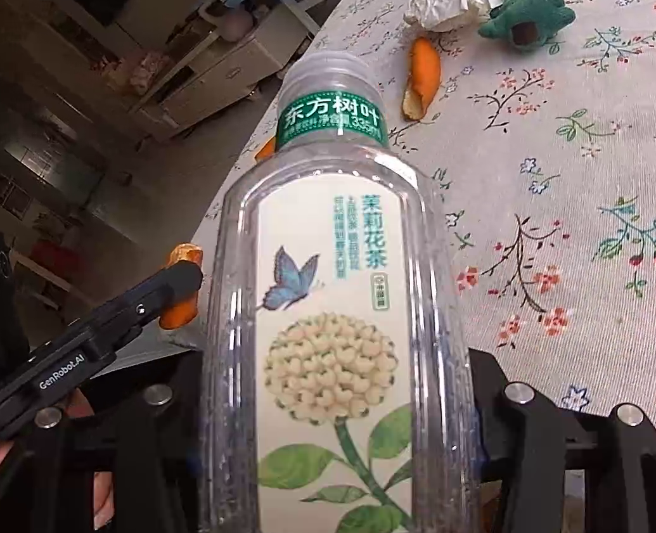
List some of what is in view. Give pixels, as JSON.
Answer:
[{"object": "empty clear tea bottle", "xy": [339, 337]}]

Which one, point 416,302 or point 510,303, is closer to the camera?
point 416,302

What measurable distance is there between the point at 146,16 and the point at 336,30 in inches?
92.90

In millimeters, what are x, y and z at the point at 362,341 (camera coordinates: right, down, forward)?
(6, 14, 72)

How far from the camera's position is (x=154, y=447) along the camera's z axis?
63mm

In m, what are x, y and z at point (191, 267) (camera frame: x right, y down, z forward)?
(-0.074, 0.001, 0.202)

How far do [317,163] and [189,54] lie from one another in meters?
2.036

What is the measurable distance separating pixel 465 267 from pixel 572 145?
0.258 feet

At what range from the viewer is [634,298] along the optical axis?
10.4cm

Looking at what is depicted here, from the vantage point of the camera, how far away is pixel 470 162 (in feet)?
0.618

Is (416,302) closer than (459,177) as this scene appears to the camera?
Yes

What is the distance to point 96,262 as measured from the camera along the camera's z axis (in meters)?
2.752

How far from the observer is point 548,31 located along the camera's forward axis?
0.578 ft

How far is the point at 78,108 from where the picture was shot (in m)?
3.550

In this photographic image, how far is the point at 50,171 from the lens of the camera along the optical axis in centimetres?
368.0

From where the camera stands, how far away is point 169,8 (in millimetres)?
1846

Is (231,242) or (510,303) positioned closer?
(231,242)
